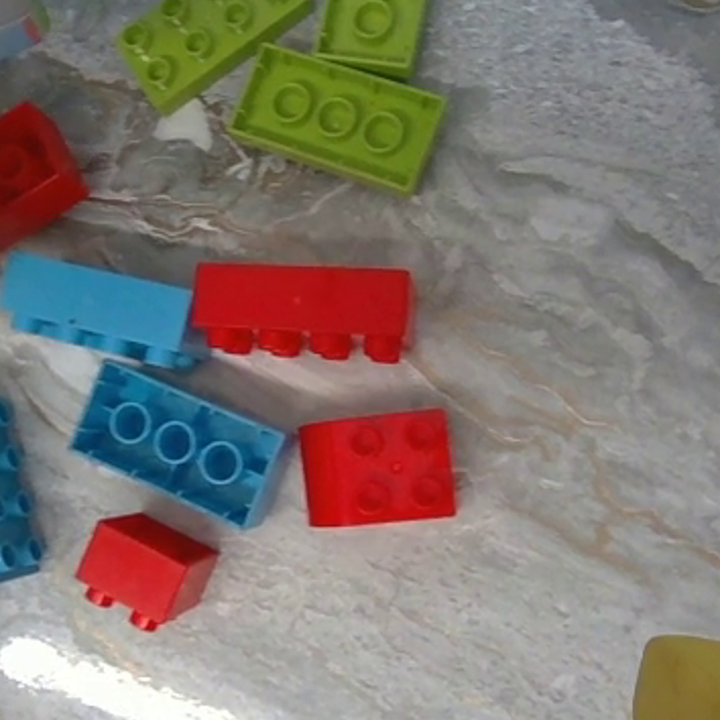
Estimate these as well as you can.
From the camera's view, to reach the square red four-stud brick at (377, 466), which way must the flat light-blue brick at (98, 306) travel horizontally? Answer: right
Toward the flat light-blue brick at (98, 306) in the image: is the small red block at (145, 568) moved up or down? Answer: up
If the robot picked up the small red block at (145, 568), which horizontal direction would it need to carry it to reach the square red four-stud brick at (377, 466)? Answer: right
To get to the square red four-stud brick at (377, 466), does the flat light-blue brick at (98, 306) need to travel up or down in the frame? Answer: down
